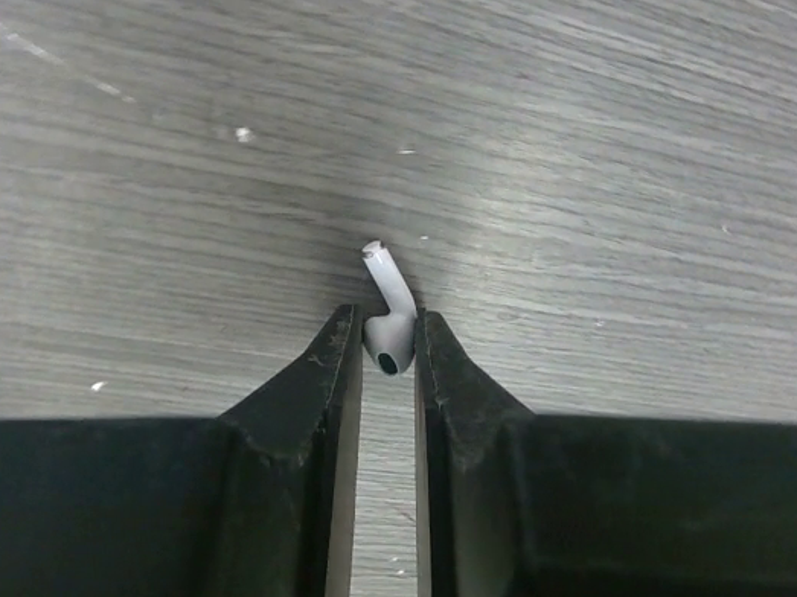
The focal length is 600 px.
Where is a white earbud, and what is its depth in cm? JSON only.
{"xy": [387, 326], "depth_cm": 14.6}
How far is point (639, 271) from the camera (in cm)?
16.2
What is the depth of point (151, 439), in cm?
3.4
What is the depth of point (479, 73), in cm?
13.5
